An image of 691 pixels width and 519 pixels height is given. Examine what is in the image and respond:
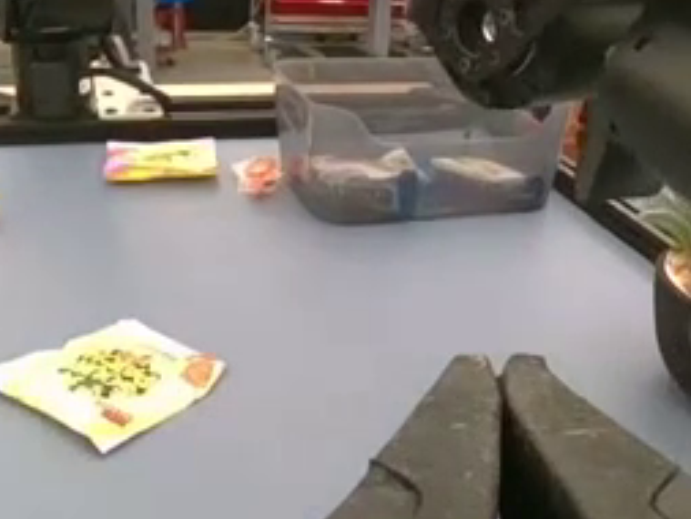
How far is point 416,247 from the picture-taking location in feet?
1.830

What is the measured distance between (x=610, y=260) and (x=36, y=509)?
0.370 m

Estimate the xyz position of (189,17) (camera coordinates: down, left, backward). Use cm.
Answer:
(-107.3, 68.0, -395.9)

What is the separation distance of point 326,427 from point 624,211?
0.999 ft

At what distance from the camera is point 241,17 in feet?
13.205

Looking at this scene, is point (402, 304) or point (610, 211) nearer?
point (402, 304)

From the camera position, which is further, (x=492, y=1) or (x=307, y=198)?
(x=307, y=198)

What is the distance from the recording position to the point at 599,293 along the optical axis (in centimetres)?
51.3

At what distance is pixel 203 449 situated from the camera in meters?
0.365

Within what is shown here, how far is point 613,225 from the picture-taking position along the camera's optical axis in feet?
1.955

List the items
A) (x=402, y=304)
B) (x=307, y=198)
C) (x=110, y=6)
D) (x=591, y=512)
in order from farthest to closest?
(x=110, y=6) → (x=307, y=198) → (x=402, y=304) → (x=591, y=512)

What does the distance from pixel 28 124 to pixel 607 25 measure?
21.53 inches

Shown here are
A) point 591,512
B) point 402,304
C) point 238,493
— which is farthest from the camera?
point 402,304

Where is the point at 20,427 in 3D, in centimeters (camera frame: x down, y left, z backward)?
(6.8, 13.2, -37.5)

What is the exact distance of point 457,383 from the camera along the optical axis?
3.70 inches

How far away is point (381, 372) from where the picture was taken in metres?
0.425

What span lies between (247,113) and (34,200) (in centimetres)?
21.8

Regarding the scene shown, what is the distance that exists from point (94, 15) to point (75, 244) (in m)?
0.216

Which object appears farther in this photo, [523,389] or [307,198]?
[307,198]

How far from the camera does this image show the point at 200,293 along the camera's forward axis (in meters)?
0.490

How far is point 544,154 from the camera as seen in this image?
61.2 centimetres

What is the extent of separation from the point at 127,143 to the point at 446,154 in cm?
25.9

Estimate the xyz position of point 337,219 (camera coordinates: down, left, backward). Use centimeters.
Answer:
(-2.6, 0.4, -58.6)
